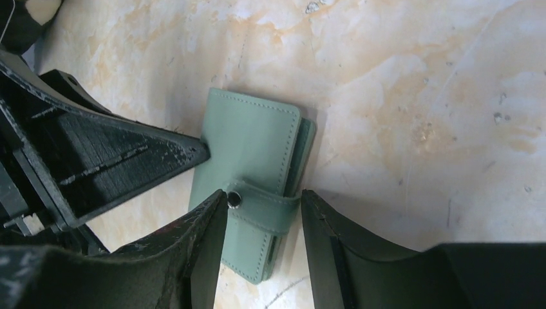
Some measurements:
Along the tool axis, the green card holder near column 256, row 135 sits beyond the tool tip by 2.9 cm.
